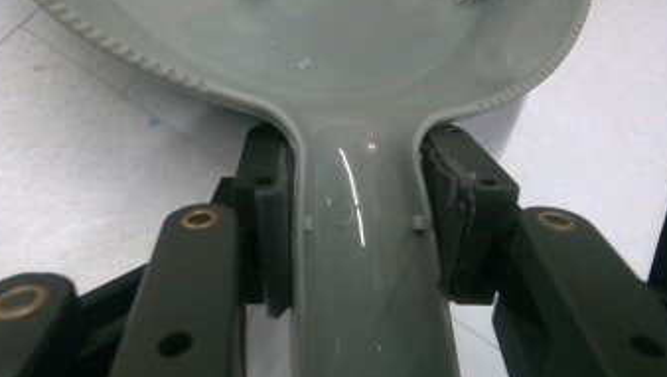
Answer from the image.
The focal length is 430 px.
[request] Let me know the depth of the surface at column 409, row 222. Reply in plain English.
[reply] The depth of the surface at column 409, row 222 is 91 mm.
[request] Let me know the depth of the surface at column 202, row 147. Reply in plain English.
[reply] The depth of the surface at column 202, row 147 is 113 mm.
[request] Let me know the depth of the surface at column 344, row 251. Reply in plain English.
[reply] The depth of the surface at column 344, row 251 is 87 mm.
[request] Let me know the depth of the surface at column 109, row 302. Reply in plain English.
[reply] The depth of the surface at column 109, row 302 is 69 mm.
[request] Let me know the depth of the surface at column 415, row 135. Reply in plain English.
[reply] The depth of the surface at column 415, row 135 is 100 mm.
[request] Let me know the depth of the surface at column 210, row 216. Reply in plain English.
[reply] The depth of the surface at column 210, row 216 is 77 mm.
